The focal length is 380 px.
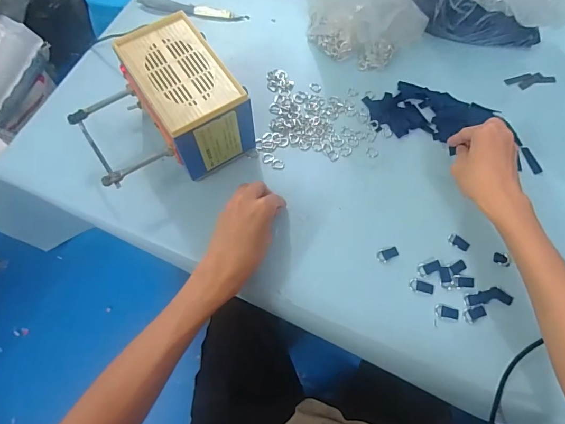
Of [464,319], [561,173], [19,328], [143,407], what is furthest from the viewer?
[19,328]

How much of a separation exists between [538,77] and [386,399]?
1.951 ft

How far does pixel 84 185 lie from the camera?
1.857ft

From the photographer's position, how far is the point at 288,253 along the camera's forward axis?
531 millimetres

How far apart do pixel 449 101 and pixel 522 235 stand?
302 millimetres

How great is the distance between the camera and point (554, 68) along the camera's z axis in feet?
2.142

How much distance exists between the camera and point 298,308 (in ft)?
1.658

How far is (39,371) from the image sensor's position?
1.234 metres

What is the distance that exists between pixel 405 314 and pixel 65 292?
1.213 metres

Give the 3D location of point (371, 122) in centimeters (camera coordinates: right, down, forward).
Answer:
(14.3, -14.3, 61.4)

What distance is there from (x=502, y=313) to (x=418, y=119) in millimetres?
313

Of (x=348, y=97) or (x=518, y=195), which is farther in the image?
(x=348, y=97)

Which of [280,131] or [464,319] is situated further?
[280,131]

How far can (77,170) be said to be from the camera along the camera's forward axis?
1.845 feet

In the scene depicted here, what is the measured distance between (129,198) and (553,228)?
0.613 metres

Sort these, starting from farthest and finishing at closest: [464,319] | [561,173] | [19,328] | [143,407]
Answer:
[19,328] > [561,173] > [464,319] > [143,407]

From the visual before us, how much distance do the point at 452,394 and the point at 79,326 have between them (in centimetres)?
123.3

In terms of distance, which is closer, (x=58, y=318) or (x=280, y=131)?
(x=280, y=131)

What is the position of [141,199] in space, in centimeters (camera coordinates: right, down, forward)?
(-20.7, -1.8, 56.6)

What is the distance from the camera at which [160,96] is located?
0.489 metres

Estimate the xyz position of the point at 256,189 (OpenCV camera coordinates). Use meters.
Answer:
(-0.034, -0.029, 0.496)

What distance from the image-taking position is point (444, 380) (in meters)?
0.476

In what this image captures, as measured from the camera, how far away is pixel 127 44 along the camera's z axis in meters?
0.524
